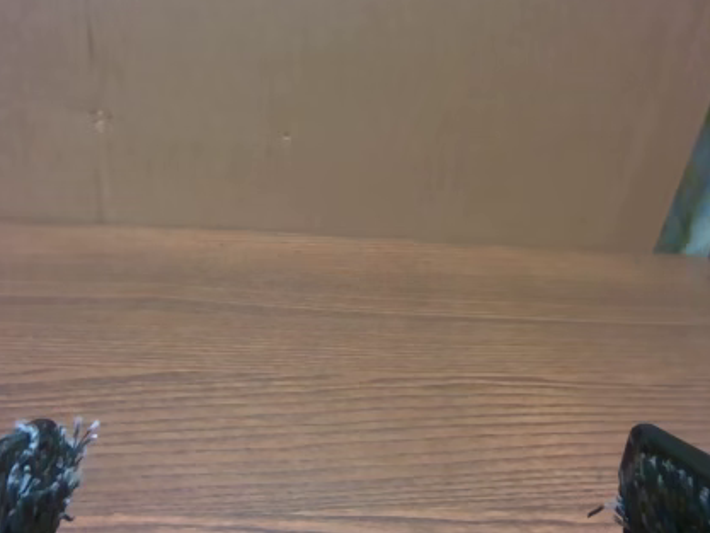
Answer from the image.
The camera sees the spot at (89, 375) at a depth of 38 cm.
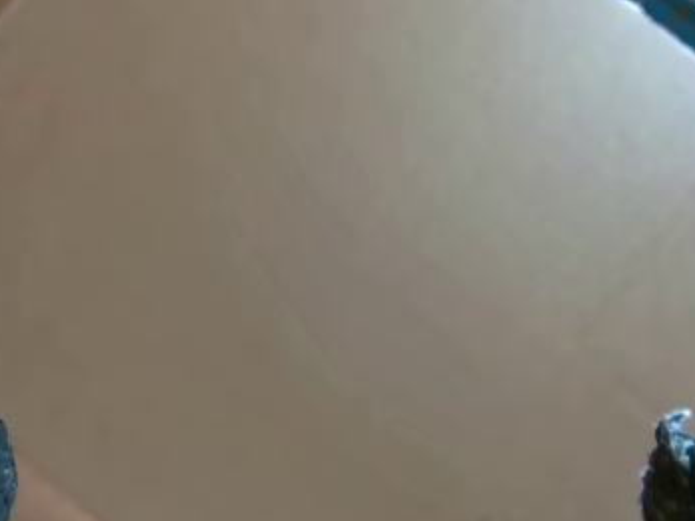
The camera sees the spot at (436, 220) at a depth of 67 cm.
